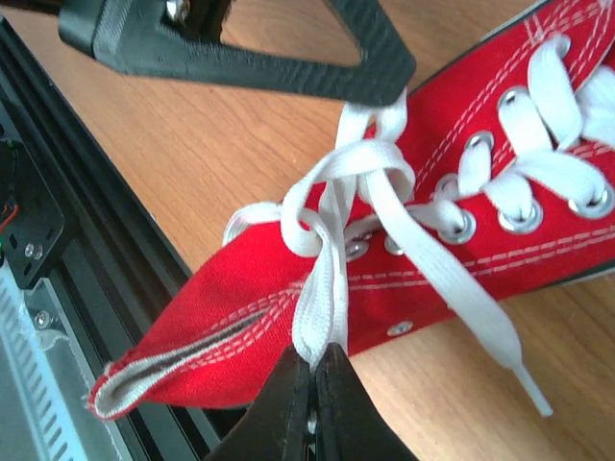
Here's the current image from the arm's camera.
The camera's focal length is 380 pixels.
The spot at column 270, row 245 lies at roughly 0.144 m from the camera.
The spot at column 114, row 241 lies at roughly 0.248 m from the camera.
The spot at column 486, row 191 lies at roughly 0.101 m from the camera.
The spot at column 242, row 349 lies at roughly 0.115 m from the camera.
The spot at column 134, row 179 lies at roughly 0.245 m from the camera.
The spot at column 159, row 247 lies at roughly 0.228 m from the camera.
